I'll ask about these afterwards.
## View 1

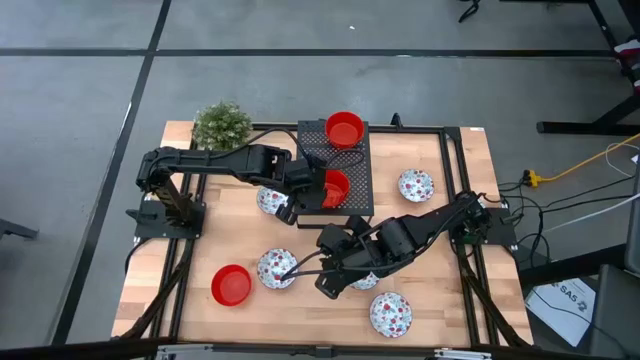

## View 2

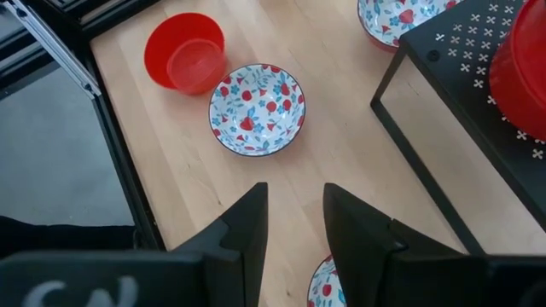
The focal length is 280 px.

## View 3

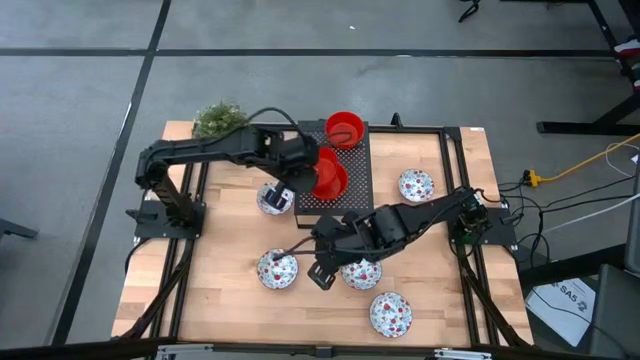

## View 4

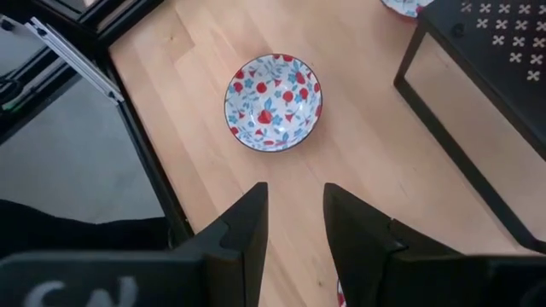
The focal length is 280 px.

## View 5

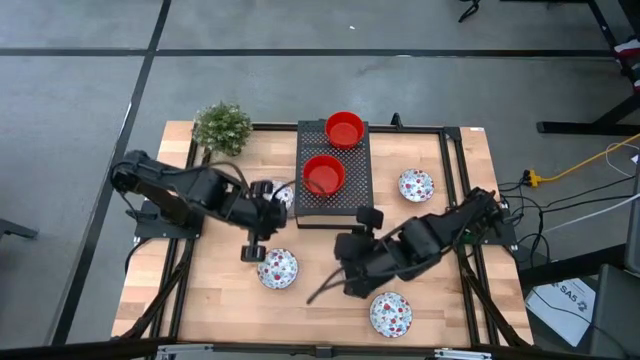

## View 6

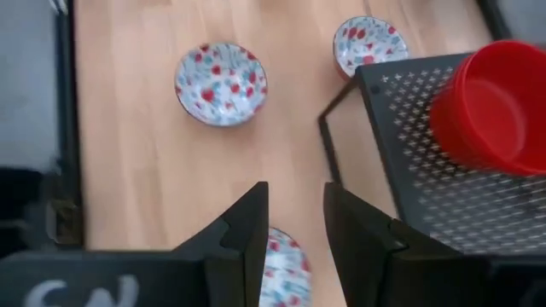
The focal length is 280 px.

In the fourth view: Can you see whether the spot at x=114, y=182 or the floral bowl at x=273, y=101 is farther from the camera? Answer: spot at x=114, y=182
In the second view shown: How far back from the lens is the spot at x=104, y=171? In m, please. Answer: 1.319
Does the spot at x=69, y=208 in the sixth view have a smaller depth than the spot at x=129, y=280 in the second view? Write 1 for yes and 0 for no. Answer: 0
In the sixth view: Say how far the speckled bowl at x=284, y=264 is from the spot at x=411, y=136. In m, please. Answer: 0.219
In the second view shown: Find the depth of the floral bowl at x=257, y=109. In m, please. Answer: 0.387
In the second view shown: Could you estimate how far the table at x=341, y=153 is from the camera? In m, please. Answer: 0.368
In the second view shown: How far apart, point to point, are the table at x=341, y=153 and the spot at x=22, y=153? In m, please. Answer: 1.753
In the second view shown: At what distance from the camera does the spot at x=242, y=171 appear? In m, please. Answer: 0.383
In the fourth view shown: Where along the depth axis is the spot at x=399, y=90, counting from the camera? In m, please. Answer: 0.342
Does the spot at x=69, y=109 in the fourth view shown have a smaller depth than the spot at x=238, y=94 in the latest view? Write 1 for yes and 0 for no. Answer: 0
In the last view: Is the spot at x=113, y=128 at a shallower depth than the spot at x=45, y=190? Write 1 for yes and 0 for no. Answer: 0
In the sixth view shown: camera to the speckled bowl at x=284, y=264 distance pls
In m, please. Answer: 0.357
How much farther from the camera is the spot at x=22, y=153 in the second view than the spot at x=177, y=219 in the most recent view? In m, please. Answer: 1.058
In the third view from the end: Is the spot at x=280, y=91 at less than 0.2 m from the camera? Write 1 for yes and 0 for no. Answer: 0
